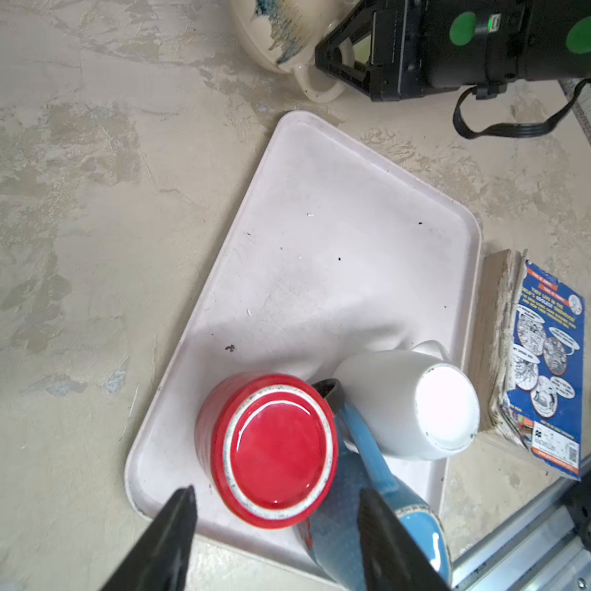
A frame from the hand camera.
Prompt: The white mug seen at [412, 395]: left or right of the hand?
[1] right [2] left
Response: [1]

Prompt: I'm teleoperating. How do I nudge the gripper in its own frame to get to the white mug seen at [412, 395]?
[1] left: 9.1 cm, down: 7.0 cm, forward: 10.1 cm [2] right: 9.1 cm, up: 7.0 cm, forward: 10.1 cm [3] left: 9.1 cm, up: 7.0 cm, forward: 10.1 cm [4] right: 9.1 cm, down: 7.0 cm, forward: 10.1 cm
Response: [4]

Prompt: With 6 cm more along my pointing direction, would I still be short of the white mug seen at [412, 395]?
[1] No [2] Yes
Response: [2]

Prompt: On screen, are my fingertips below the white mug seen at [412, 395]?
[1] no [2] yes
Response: [2]

